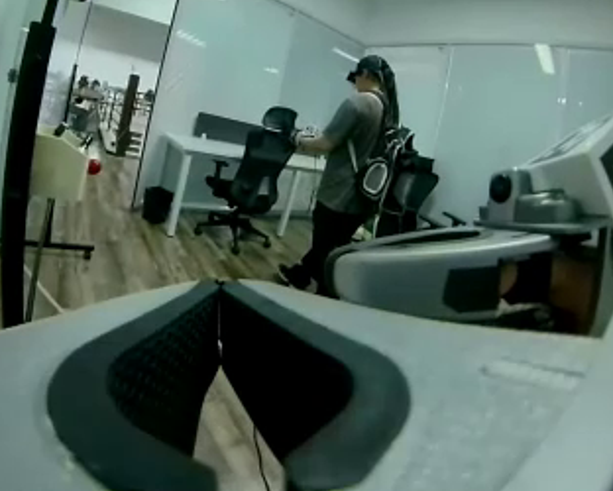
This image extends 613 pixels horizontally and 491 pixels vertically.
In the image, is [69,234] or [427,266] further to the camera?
[69,234]

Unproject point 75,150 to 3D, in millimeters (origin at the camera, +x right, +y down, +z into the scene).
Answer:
(-359, -129, 357)

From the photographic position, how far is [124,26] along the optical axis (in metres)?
1.85

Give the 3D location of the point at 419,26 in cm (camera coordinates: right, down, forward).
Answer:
(152.4, -243.4, 294.4)

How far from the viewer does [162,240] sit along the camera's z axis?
2205 mm

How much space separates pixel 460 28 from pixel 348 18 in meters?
1.35

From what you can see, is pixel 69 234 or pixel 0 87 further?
pixel 69 234

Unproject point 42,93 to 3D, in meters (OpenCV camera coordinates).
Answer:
(-0.362, -0.188, 0.265)

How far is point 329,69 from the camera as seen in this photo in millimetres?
3232

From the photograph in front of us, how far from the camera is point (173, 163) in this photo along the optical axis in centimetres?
235.4

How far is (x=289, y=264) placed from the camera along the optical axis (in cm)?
268.9

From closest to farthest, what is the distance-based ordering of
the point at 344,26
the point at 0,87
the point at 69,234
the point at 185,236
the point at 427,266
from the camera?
the point at 427,266 → the point at 0,87 → the point at 69,234 → the point at 185,236 → the point at 344,26

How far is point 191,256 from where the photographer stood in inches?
86.47

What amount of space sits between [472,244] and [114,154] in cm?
348.1

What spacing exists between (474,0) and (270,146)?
2.82m

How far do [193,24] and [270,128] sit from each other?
125.6cm

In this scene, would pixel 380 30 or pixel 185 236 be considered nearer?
pixel 185 236

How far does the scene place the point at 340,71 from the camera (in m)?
3.37

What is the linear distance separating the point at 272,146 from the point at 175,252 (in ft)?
3.67

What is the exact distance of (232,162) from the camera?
237.2 cm

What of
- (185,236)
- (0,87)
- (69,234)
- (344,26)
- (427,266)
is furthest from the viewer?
(344,26)

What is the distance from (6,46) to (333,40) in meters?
3.37

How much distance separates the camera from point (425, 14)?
2849 mm
